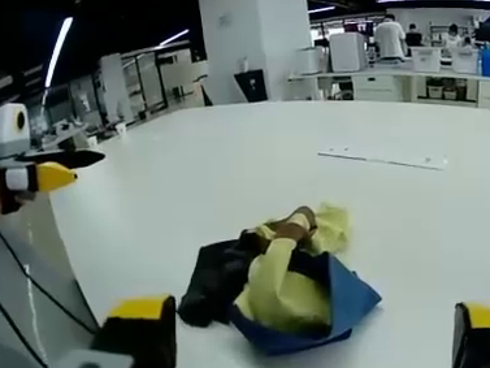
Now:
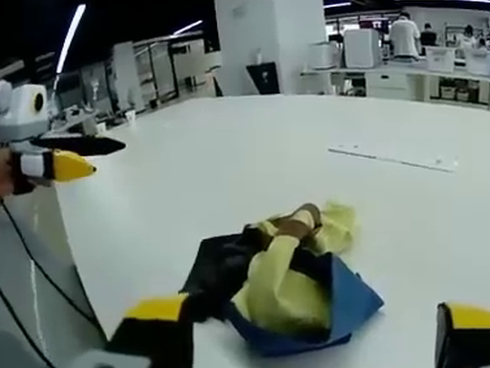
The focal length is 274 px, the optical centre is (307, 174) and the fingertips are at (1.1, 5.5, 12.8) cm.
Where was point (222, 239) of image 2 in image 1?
[221, 245]
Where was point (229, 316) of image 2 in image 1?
[232, 319]
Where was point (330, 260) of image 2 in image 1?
[328, 260]
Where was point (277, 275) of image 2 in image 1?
[277, 276]
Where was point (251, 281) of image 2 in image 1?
[252, 283]
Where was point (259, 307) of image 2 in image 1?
[261, 307]
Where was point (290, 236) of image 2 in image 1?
[287, 238]
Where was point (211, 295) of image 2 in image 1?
[213, 300]
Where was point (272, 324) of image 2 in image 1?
[275, 323]
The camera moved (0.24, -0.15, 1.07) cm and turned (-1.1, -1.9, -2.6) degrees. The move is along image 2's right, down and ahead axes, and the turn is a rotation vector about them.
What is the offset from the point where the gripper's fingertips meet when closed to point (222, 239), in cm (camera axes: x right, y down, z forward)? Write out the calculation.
In image 1: (221, 245)
Lens distortion: small
Without the rotation = (221, 245) rotated by (1.1, 1.9, 2.6) degrees = (228, 235)
Parallax in x = 228 - 222 = 6 px, too small to triangulate
Depth ≈ 33.3 cm
Right of the camera ≈ -10.8 cm
Down from the camera ≈ 8.4 cm
Offset = (right, down, depth) - fingertips = (-10.8, 8.4, 33.3) - (1.1, 5.5, 12.8) = (-11.9, 2.9, 20.5) cm
Between the fingers? no
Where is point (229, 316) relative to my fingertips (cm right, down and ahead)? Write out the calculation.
In image 1: (232, 319)
Lens distortion: too large to triangulate
Depth ≈ 21.8 cm
Right of the camera ≈ -7.1 cm
Down from the camera ≈ 12.9 cm
Offset = (right, down, depth) - fingertips = (-7.1, 12.9, 21.8) - (1.1, 5.5, 12.8) = (-8.2, 7.4, 9.0) cm
Between the fingers? no
